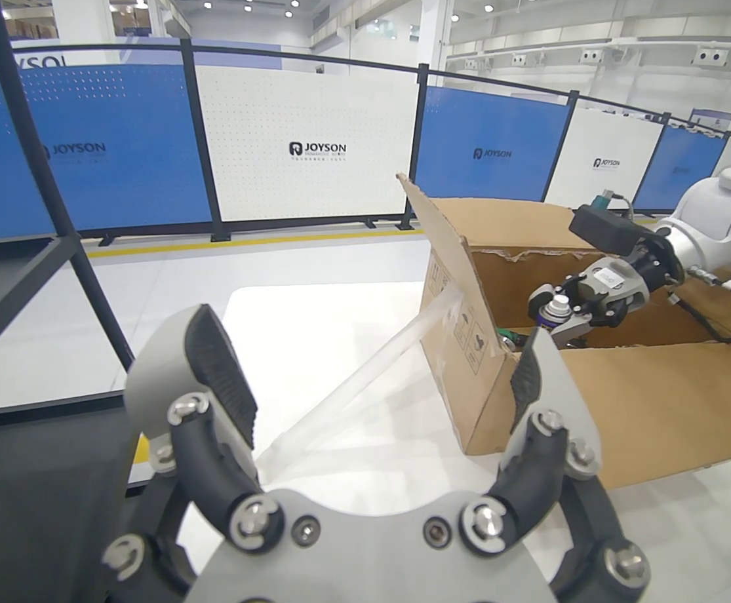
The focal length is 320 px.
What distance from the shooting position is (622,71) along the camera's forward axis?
440.4cm

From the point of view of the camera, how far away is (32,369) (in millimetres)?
1179

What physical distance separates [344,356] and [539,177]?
10.260 feet

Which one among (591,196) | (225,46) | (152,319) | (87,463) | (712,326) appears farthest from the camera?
(591,196)

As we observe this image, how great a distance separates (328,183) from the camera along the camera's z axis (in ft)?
7.855

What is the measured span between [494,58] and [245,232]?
15.085 feet

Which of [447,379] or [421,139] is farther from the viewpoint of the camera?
[421,139]

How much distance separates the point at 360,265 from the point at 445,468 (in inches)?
72.20

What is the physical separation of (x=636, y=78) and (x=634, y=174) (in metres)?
2.834

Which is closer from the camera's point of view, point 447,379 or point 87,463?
point 447,379

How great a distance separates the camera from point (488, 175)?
8.954 ft

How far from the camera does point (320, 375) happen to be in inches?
17.71

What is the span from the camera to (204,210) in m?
2.213

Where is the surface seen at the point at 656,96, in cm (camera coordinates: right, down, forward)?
(445.5, -317.3, 441.4)

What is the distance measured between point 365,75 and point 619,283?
2308mm

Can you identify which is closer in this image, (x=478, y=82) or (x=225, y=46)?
(x=225, y=46)

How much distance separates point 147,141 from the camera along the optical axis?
188.8 centimetres

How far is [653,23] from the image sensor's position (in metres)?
4.098

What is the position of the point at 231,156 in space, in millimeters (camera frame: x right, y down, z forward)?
(-893, -965, 2091)

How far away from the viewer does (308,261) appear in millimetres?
2121

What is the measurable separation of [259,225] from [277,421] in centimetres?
225.6

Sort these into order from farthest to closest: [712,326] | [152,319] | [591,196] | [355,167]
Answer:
[591,196], [355,167], [152,319], [712,326]

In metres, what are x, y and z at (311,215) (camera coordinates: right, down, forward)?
(-0.423, -0.675, 2.479)
